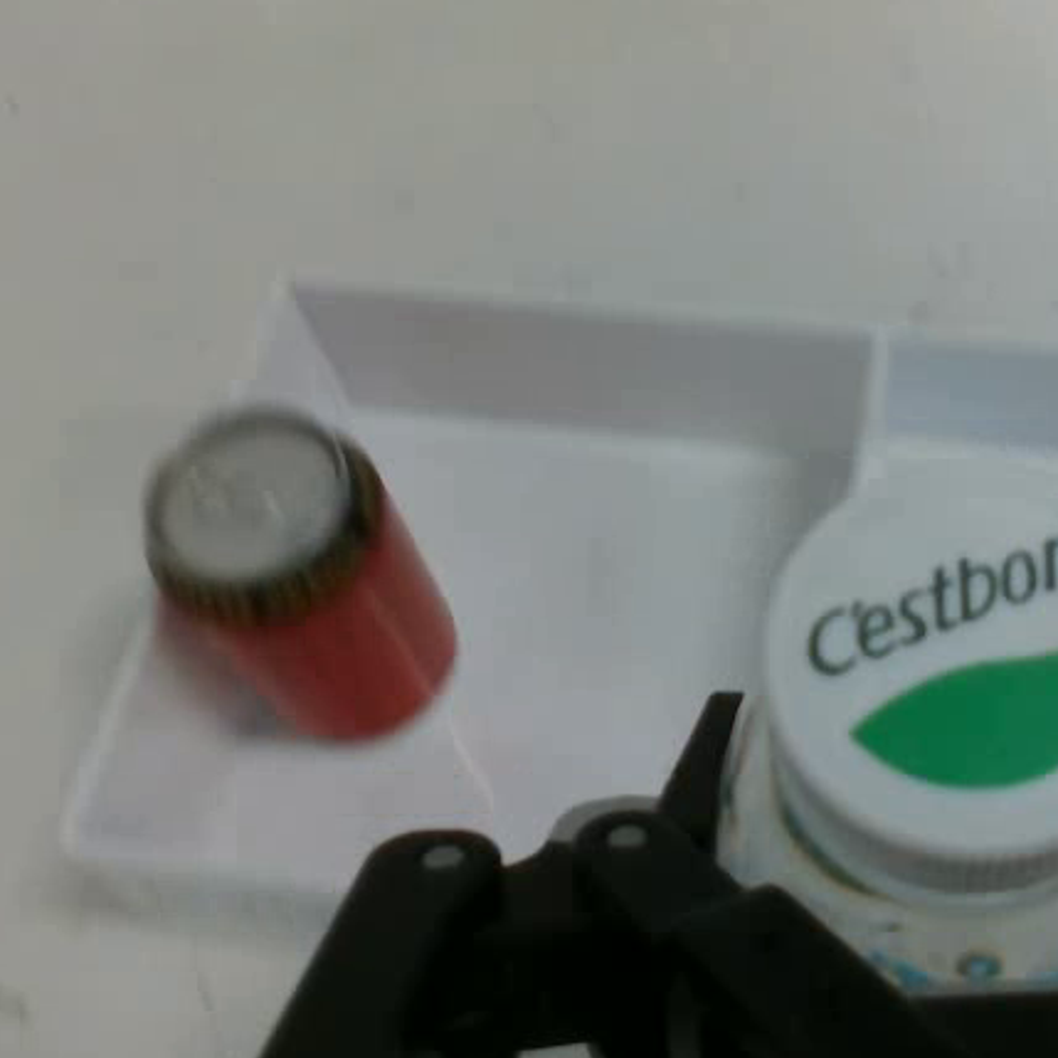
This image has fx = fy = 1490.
Query: Set the gripper width for the red can @ <282, 551>: how wide is it?
Result: The red can @ <282, 551>: about 60 millimeters.
